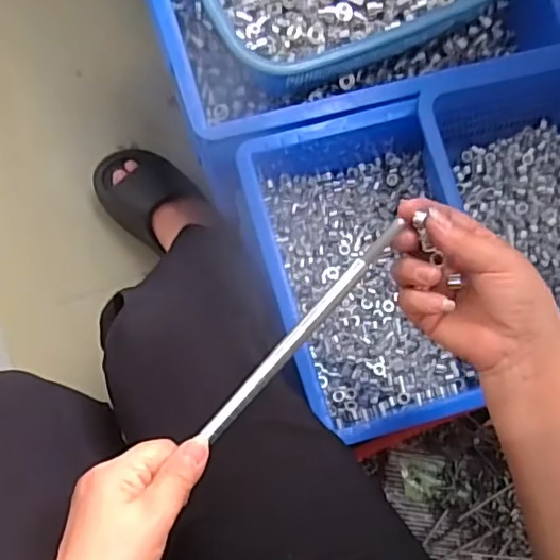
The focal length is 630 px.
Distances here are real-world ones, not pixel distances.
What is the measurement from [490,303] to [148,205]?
1.775 feet

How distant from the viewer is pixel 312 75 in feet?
2.238

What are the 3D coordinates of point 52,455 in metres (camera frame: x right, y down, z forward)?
(-0.164, 0.130, 0.451)

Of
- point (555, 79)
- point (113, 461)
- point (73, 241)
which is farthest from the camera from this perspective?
point (73, 241)

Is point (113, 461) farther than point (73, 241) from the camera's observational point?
No

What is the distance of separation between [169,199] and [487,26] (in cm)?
42.9

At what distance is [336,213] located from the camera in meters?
0.702

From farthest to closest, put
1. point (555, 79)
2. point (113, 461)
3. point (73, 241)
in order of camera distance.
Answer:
point (73, 241)
point (555, 79)
point (113, 461)

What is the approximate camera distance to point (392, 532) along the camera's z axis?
0.477m

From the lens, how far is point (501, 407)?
40.7cm

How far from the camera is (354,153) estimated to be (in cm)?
72.4

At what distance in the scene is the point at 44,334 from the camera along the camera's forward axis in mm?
899

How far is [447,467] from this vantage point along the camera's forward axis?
74.1 centimetres

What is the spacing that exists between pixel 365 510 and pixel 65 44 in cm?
82.6

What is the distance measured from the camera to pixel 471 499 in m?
0.715

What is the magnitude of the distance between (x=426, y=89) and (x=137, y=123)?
498mm

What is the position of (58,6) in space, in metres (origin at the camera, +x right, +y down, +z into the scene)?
(-0.322, -0.391, 1.012)

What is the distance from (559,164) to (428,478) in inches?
15.38

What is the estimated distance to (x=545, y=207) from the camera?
677mm

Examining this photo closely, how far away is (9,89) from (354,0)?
1.739 ft

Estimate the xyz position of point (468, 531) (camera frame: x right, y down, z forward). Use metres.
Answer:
(0.226, 0.303, 0.707)

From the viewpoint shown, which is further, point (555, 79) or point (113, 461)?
point (555, 79)
